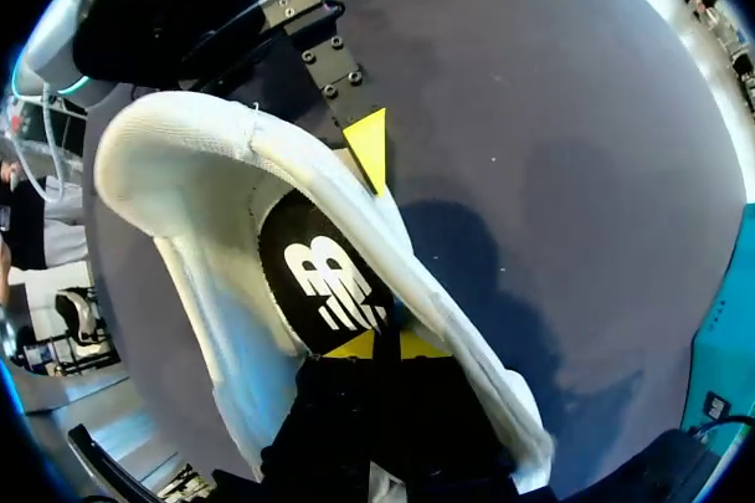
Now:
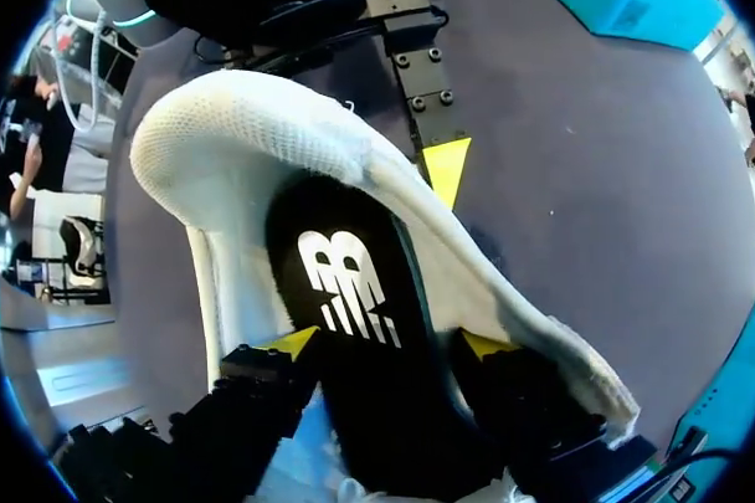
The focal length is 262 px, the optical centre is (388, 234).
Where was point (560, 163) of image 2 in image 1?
[493, 112]
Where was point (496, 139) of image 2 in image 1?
[422, 106]
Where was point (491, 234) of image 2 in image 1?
[436, 195]
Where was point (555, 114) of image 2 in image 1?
[479, 67]
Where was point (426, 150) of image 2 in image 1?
[346, 130]
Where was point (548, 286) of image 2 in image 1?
[507, 233]
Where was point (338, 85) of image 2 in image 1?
[268, 94]
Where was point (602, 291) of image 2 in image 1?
[568, 226]
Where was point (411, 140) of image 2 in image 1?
[336, 126]
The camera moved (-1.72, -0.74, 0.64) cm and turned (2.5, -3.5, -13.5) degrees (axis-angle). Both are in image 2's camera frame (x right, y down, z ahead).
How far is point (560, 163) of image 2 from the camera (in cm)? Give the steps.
Match in image 1: (493, 112)
Lens distortion: too large to triangulate
Estimated depth ~ 12.9 cm
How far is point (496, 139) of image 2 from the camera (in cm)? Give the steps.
Match in image 1: (422, 106)
Lens distortion: too large to triangulate
Estimated depth ~ 13.7 cm
